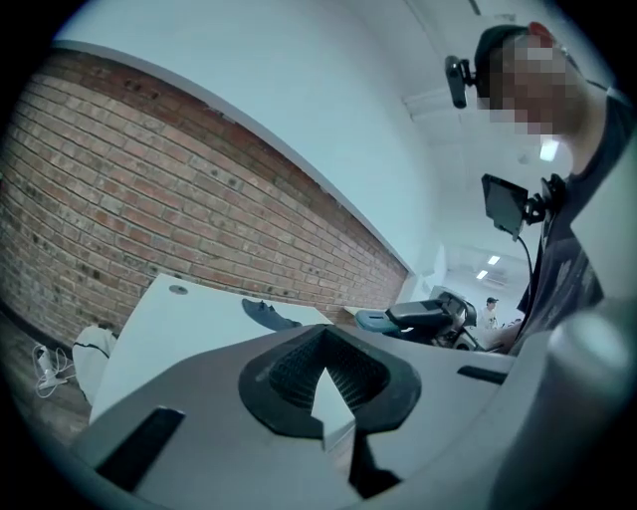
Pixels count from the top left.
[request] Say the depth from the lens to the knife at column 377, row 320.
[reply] 16.4 centimetres or so.
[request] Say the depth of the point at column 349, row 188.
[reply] 79.2 centimetres or so.
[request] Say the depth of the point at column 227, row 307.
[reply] 45.7 centimetres or so.
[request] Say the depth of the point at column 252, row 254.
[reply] 67.3 centimetres or so.
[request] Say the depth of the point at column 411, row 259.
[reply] 171.9 centimetres or so.
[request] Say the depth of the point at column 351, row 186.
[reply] 80.1 centimetres or so.
